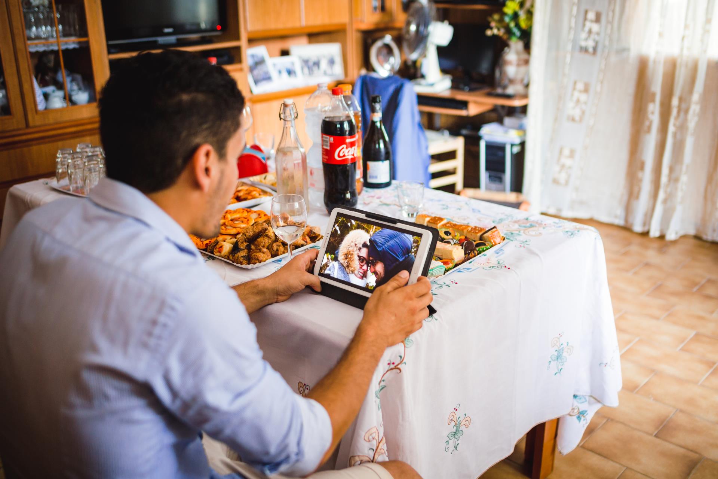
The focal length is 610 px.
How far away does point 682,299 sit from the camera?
2764 millimetres

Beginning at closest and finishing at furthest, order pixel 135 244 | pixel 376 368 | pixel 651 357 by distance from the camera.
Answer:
pixel 135 244, pixel 376 368, pixel 651 357

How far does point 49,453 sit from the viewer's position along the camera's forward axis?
2.54 ft

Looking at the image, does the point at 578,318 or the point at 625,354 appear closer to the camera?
the point at 578,318

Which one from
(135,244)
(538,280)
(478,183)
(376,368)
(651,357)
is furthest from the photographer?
(478,183)

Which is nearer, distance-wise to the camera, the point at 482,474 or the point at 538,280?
the point at 538,280

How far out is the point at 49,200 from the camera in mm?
1841

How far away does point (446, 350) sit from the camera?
1.15 metres

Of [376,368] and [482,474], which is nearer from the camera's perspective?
[376,368]

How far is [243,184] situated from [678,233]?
2.64 meters

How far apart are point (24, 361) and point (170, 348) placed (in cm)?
22

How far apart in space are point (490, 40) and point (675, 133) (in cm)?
133

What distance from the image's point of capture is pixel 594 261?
151 cm

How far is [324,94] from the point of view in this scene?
1.95 metres

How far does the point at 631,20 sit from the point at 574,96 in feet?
1.66

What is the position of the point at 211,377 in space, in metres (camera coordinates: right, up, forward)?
(-0.17, -0.16, 0.71)

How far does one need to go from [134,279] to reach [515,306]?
845 millimetres

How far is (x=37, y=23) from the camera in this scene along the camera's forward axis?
9.48 ft

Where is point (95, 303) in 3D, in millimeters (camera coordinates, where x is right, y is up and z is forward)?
(-300, -72, 698)

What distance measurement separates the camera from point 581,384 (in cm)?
157

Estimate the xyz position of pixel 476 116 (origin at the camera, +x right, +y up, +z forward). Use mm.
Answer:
(874, 910, 4551)

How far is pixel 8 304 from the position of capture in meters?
0.79

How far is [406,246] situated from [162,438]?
22.4 inches
